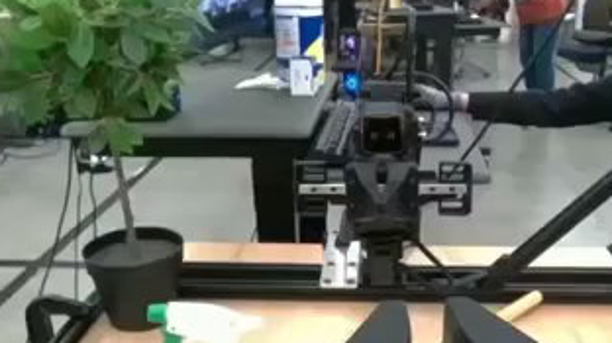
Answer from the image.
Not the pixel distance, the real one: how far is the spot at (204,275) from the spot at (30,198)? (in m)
3.16 m
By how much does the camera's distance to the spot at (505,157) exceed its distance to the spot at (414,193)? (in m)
3.30 m
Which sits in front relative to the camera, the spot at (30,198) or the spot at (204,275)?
The spot at (204,275)
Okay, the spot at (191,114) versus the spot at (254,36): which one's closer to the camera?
The spot at (191,114)
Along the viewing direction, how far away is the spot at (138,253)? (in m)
0.79 m
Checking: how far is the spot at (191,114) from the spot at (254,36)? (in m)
0.41 m
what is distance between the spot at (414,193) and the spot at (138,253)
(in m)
0.36 m
